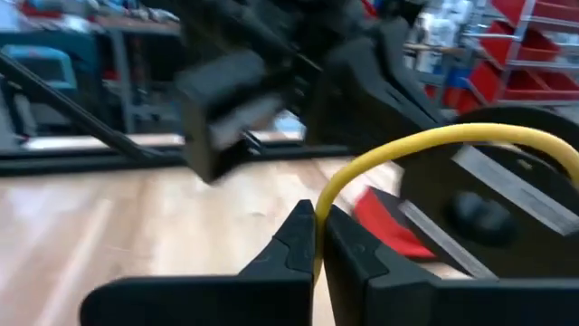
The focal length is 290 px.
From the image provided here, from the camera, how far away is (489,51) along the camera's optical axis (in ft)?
8.37

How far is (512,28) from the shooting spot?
94.05 inches

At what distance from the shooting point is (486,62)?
2627 millimetres

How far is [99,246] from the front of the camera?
0.33 meters

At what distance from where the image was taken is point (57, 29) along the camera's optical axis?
1833 millimetres

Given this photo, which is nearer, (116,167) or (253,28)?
(253,28)

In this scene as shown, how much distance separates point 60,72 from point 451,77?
337.3 centimetres

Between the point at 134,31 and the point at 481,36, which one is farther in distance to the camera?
the point at 481,36

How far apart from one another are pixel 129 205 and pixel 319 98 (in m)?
0.38

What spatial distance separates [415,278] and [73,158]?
0.60 m

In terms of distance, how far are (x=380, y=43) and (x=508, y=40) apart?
299.2 cm

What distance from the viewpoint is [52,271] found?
0.970 feet

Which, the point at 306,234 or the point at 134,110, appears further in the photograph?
the point at 134,110

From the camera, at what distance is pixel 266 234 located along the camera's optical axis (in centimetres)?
37.4

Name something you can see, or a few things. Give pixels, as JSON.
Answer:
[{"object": "yellow cord", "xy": [425, 144]}]

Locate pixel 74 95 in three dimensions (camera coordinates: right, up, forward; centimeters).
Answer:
(-148.3, 47.3, 198.8)

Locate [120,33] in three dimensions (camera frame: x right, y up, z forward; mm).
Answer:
(-1187, 911, 2025)

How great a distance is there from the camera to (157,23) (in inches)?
81.03
